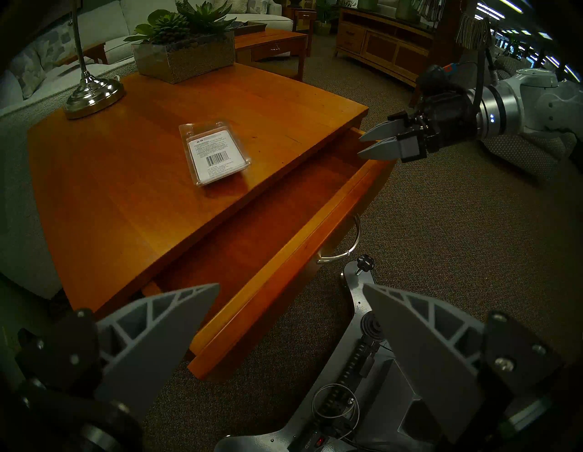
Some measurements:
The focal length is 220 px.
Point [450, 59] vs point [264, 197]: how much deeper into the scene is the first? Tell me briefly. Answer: Around 122.4 centimeters, I think.
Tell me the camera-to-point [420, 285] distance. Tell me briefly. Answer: 87.0 centimeters from the camera.
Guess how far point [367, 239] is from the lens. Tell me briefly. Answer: It's roughly 99.1 centimeters from the lens.
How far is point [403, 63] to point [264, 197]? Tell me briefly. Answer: The distance is about 273.4 centimeters.
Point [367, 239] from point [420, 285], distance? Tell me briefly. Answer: 29.0 centimeters
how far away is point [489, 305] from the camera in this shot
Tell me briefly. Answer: That's 82.5 centimeters.
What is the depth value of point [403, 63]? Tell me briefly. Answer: About 209.9 centimeters.
